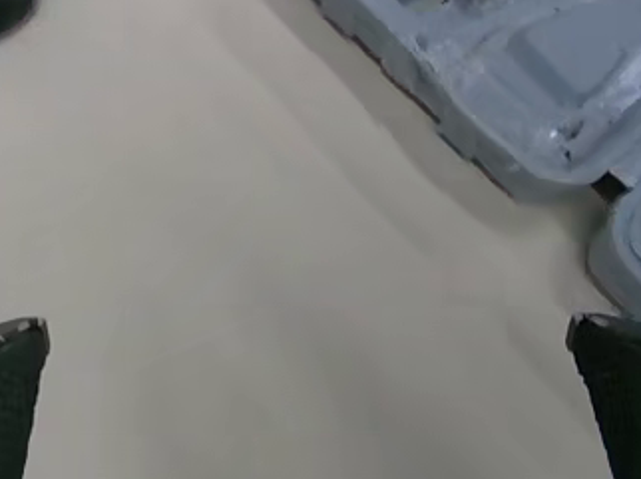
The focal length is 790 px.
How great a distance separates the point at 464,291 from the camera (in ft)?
0.70

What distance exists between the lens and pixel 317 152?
222mm

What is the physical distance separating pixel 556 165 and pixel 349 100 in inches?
2.41

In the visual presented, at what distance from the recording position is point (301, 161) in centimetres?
22.0

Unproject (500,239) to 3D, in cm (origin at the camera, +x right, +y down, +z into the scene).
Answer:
(4.9, 0.0, 22.0)

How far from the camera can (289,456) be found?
18.8 centimetres

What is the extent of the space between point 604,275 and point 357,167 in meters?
0.07

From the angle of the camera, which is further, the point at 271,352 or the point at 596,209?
the point at 596,209

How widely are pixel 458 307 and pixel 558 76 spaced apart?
3.08 inches

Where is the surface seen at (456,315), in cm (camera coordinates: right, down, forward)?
(3.5, 2.0, 20.9)

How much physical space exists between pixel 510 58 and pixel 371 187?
2.32 inches

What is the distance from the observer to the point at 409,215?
0.22m

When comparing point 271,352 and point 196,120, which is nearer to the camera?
point 271,352

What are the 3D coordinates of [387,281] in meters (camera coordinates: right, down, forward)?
(0.017, 0.011, 0.209)

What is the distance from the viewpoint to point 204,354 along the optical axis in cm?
19.4

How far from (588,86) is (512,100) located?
25 mm

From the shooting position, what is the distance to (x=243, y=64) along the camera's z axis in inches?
9.08

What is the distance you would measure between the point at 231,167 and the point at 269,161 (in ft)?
0.04

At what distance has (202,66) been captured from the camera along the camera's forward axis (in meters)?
0.23

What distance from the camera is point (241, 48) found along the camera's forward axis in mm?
233
